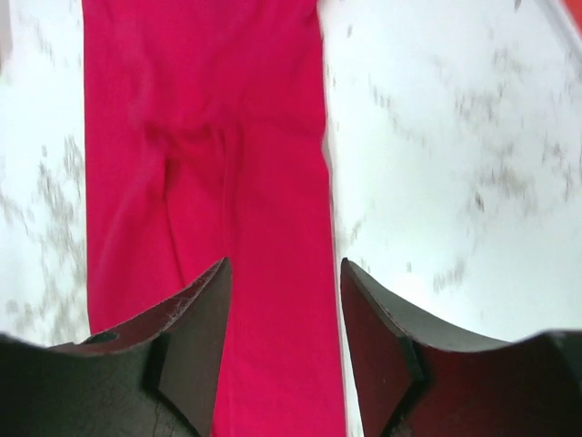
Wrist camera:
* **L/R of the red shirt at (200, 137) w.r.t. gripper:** left
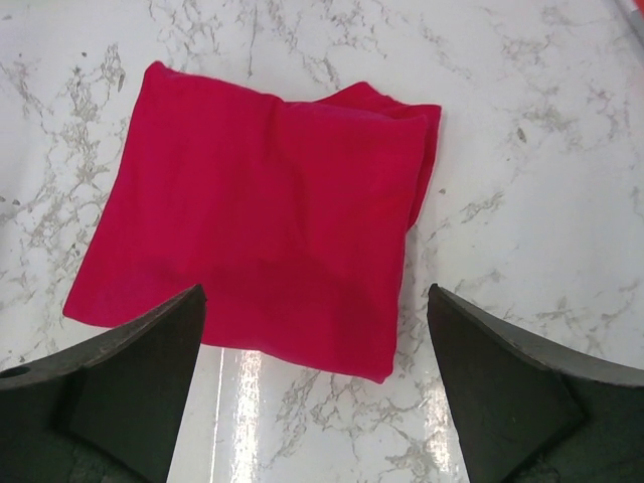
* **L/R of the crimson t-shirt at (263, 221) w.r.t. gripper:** left
